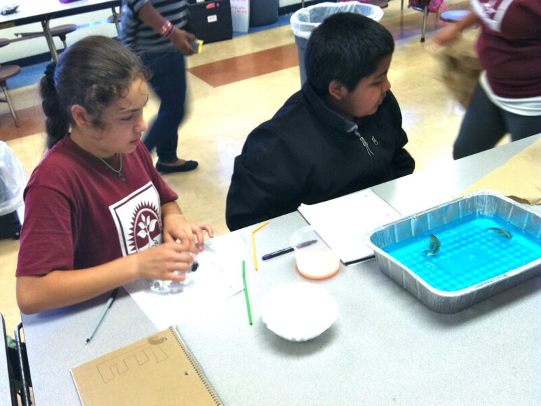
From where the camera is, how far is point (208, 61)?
4.35 meters

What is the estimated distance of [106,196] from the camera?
1063mm

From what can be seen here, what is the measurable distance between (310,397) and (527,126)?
1.17m

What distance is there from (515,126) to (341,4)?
192 centimetres

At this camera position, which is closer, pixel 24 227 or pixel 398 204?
pixel 24 227

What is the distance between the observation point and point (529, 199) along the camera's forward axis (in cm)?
109

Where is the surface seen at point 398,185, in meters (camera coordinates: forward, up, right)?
(1.22, 0.05, 0.32)

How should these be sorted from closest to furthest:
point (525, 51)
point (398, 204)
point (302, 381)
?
point (302, 381), point (398, 204), point (525, 51)

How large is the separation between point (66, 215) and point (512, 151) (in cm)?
114

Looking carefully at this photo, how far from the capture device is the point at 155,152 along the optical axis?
2794 millimetres

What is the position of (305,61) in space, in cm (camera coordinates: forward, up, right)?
(127, 37, 9)

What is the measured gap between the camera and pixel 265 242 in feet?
3.45

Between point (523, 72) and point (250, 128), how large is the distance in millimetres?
1906

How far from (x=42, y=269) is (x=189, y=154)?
81.1 inches

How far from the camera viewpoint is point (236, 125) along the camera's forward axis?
10.4 ft

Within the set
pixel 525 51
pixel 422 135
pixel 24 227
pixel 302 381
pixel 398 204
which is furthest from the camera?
pixel 422 135

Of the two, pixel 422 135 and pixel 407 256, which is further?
pixel 422 135

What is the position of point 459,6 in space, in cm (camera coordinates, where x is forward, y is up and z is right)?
(511, 207, 199)

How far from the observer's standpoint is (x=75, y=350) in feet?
2.68

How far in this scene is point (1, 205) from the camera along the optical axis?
2114 millimetres

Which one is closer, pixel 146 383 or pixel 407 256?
pixel 146 383

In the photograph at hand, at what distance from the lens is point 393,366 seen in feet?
2.44

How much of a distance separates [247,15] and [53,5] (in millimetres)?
2085
